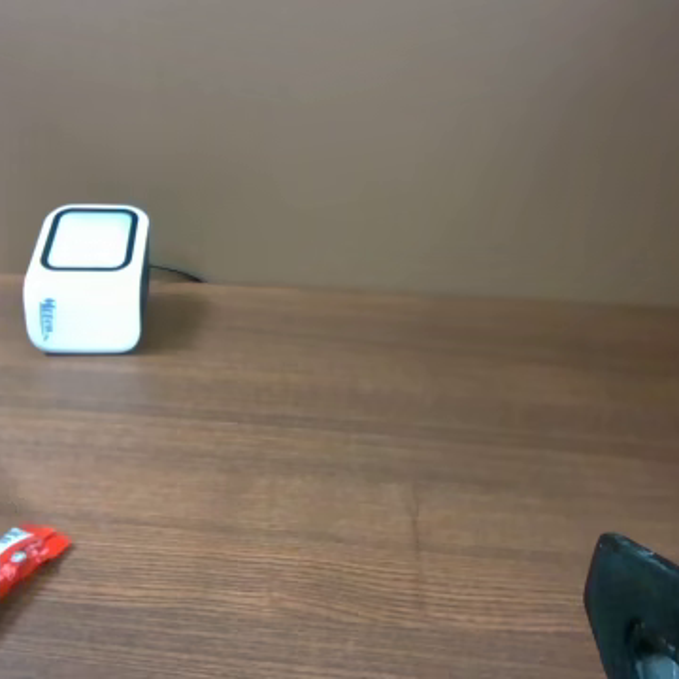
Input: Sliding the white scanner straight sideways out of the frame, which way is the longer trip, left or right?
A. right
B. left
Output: A. right
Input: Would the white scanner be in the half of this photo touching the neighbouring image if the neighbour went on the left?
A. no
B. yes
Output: B. yes
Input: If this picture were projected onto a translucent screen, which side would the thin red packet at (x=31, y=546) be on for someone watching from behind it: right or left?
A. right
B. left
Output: A. right
